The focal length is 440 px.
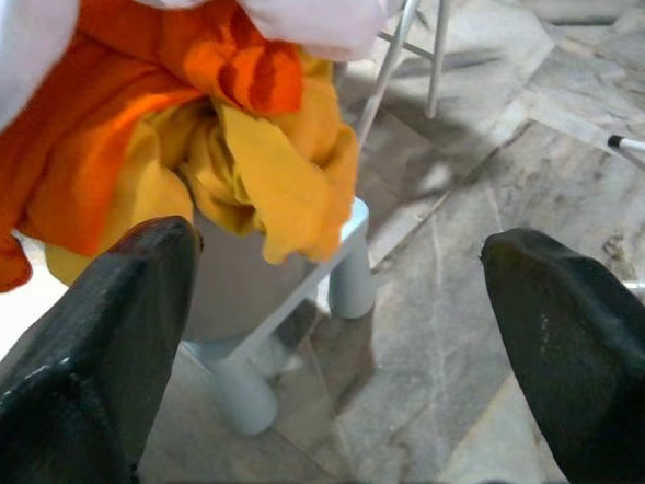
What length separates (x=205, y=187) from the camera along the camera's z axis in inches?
8.94

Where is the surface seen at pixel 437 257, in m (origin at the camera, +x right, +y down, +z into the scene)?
(0.229, 0.033, 0.889)

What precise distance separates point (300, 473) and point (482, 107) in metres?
0.936

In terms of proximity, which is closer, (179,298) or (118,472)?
(118,472)

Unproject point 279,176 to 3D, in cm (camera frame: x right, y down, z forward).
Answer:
(-2.1, -3.2, 22.2)

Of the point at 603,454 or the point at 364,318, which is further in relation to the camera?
the point at 364,318

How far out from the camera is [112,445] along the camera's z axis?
0.064 meters

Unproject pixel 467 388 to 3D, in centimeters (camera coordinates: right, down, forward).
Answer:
(24.3, 24.7, 74.8)

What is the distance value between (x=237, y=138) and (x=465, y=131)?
0.975 meters

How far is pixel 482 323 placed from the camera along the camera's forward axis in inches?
31.91

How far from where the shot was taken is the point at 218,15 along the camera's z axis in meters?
0.202

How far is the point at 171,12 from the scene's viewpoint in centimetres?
20.2

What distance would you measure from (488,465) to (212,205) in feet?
2.154

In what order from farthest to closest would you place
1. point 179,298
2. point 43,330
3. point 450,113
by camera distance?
point 450,113 > point 179,298 > point 43,330

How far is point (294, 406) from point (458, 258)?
42.5 cm

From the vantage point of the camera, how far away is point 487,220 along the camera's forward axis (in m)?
0.940

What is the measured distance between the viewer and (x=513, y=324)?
8.9 centimetres

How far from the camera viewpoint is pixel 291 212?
0.227 meters

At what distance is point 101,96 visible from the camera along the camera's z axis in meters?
0.208

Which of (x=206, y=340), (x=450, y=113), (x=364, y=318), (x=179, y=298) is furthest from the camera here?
(x=450, y=113)

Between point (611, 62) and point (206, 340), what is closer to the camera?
point (206, 340)

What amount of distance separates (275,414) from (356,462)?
14.6cm

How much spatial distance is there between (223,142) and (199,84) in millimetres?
31
